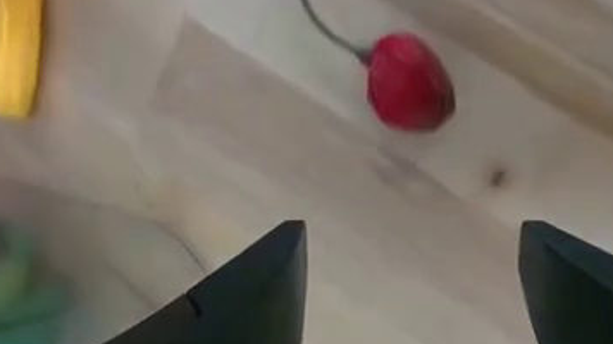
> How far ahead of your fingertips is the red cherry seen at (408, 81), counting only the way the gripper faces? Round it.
3 centimetres
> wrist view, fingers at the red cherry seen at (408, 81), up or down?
up
